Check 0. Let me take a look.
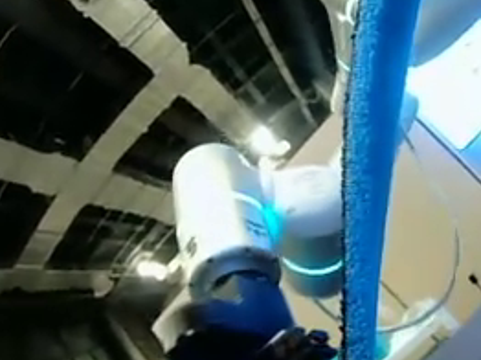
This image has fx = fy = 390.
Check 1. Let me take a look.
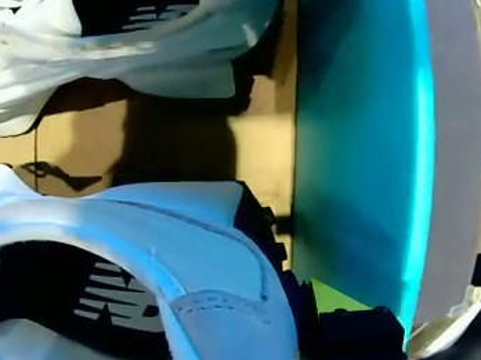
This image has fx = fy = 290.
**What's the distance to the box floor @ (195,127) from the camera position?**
0.2 m

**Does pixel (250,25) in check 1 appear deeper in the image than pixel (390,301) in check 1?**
yes

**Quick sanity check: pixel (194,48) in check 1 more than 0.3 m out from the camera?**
no

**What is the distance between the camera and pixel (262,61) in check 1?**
0.2 m

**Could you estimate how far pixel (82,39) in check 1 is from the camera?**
0.1 m

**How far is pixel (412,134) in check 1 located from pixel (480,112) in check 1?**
0.3 m

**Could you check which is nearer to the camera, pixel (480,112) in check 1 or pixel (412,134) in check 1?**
pixel (412,134) in check 1

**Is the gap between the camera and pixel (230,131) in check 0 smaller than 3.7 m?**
no

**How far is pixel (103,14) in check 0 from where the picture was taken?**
5.0 m

